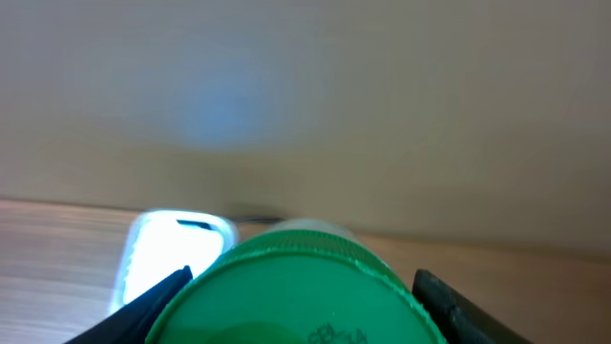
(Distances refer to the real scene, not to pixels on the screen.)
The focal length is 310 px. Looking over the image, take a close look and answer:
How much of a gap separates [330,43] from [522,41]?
109 millimetres

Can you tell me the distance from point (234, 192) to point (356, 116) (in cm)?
16.8

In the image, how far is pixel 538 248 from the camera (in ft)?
1.082

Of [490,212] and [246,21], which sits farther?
[490,212]

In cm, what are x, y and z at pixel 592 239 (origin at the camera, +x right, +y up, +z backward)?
(29.7, -7.0, -31.4)

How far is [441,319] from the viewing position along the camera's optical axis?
74mm

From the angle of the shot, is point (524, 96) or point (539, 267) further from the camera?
point (539, 267)

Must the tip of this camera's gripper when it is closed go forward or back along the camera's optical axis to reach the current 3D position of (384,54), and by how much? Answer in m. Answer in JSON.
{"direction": "forward", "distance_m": 0.097}

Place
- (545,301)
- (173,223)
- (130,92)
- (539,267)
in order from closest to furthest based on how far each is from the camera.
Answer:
(130,92), (173,223), (545,301), (539,267)

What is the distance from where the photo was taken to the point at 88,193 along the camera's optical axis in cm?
38.5

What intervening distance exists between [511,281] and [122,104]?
40.1 centimetres

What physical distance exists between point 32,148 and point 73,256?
127 mm

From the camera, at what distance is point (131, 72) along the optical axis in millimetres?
229

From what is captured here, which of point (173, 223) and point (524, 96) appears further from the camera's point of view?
point (173, 223)

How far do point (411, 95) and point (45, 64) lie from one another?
0.274 m

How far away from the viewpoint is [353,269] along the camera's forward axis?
66 mm

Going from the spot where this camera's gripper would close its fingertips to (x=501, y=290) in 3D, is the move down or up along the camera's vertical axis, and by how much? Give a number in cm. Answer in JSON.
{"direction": "down", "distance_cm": 8.3}

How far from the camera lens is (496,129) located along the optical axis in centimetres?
22.4

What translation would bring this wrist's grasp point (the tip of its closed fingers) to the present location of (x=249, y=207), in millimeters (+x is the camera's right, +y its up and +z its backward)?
(-60, -7, -261)

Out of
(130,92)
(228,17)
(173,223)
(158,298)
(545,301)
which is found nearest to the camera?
(158,298)

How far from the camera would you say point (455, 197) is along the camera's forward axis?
0.291 meters

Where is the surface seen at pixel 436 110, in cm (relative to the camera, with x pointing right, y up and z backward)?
(9.5, 4.3, -21.8)

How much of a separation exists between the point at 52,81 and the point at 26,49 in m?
0.028

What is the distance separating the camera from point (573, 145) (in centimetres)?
22.6

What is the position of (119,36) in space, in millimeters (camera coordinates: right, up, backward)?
(-123, 91, -207)

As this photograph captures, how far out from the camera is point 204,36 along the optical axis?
199 millimetres

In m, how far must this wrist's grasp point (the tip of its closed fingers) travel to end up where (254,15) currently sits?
0.158
